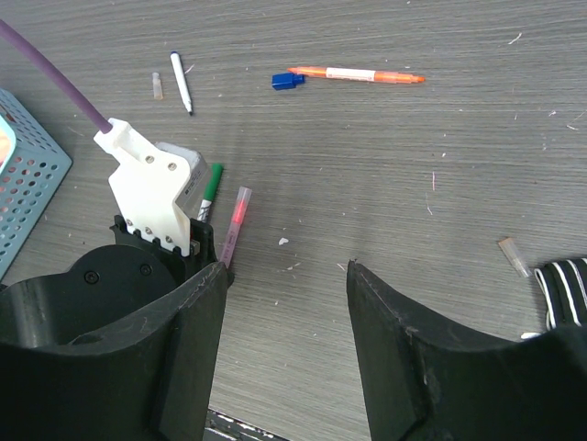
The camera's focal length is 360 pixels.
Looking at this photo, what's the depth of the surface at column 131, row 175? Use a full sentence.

The surface at column 131, row 175 appears at a camera distance of 236 millimetres.

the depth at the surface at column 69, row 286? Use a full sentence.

The camera sees the surface at column 69, row 286 at a depth of 176 millimetres.

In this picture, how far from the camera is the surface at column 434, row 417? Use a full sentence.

The surface at column 434, row 417 lies at roughly 64 millimetres from the camera.

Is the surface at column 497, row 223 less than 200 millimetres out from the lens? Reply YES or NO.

NO

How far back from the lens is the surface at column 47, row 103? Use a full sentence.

Measured from the camera, the surface at column 47, row 103 is 522 millimetres away.

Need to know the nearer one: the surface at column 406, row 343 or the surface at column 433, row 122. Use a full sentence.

Measured from the camera, the closer of the surface at column 406, row 343 and the surface at column 433, row 122 is the surface at column 406, row 343.

